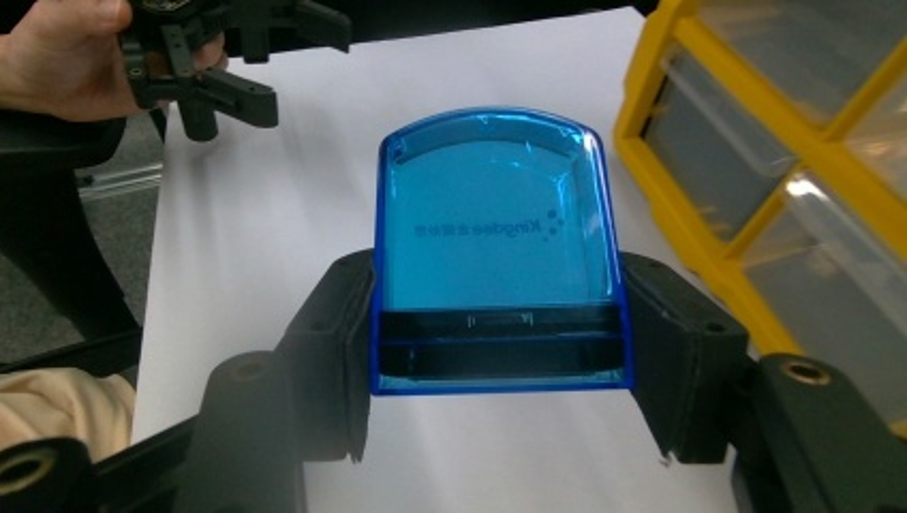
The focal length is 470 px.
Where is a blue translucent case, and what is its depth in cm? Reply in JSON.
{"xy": [499, 302], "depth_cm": 8.1}
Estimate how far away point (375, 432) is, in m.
0.252
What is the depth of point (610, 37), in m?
0.497
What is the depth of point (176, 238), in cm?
32.3
